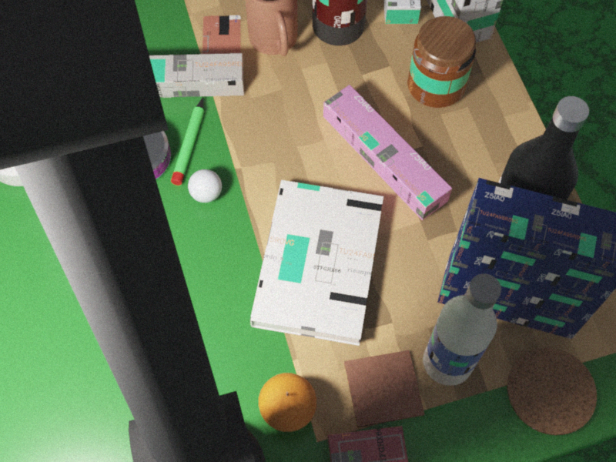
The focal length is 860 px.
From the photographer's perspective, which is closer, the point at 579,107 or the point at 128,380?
the point at 128,380

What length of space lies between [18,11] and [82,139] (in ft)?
0.23

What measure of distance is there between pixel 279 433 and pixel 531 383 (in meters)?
0.30

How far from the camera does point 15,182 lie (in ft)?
3.64

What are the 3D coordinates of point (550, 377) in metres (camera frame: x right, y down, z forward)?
(0.285, 0.173, 1.009)

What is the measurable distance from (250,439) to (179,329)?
0.36 metres

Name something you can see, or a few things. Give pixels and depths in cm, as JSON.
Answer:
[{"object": "mug", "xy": [272, 25], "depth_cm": 115.9}, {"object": "ball", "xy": [205, 185], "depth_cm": 107.8}]

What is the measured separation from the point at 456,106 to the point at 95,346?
574 millimetres

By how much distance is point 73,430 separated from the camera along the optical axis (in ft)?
3.23

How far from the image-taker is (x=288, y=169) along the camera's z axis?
1.14 metres

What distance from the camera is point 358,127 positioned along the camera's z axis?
1.12 metres

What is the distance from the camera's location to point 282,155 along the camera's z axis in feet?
3.75

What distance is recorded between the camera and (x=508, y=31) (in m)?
2.23

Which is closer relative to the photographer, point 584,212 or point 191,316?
point 191,316

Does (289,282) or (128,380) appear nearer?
(128,380)

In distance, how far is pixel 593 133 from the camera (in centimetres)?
209.4

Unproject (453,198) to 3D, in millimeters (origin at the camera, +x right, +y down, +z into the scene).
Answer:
(189, -43, 1117)

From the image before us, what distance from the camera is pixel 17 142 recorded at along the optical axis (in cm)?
43.3
